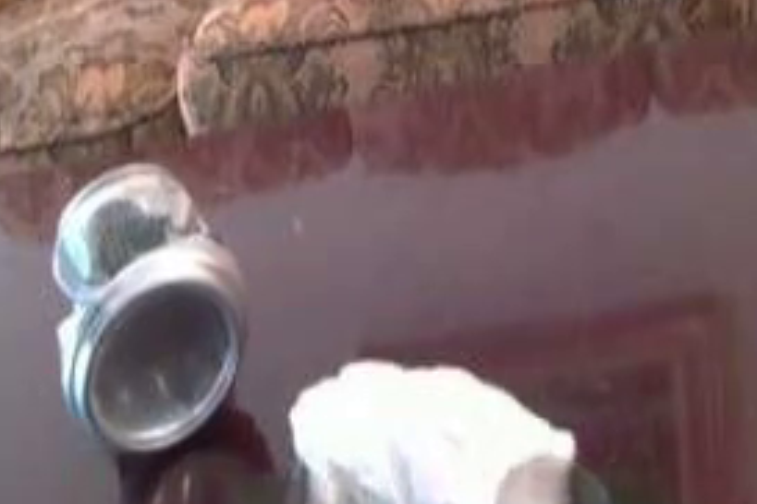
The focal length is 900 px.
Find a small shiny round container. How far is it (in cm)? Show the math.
Location: (153, 286)
Opposite edges: (77, 313), (242, 298)
Span in pixels = sqrt((242 - 77)^2 + (313 - 298)^2) = 166 px
Real span: about 5.1 cm
Depth = focal length * real span / span in pixels = 900 * 5.1 / 166 = 27.7 cm
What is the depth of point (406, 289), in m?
0.330
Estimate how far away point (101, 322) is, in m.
0.275
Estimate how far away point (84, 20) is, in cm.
107.7
